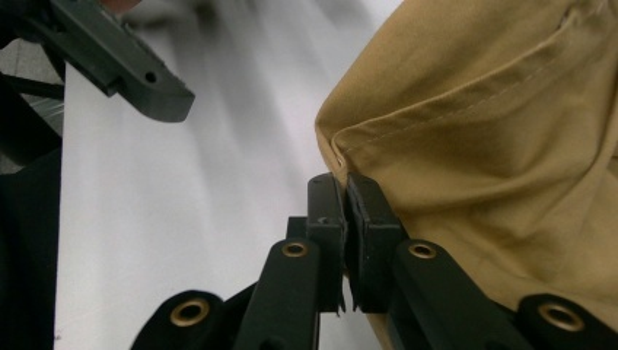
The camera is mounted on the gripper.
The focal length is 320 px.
Prompt: So how far is the surface at (x=228, y=203) from the surface at (x=114, y=104)?
Response: 10.1 cm.

Prompt: I need to know if the surface at (x=403, y=325) is closer than 5 cm to the camera. Return a boolean.
Response: False

Prompt: Which is farther out, the surface at (x=274, y=273) or the surface at (x=228, y=203)?
Response: The surface at (x=228, y=203).

Prompt: How far does the surface at (x=290, y=101) sit from the surface at (x=403, y=325)?
Response: 12.2 cm.

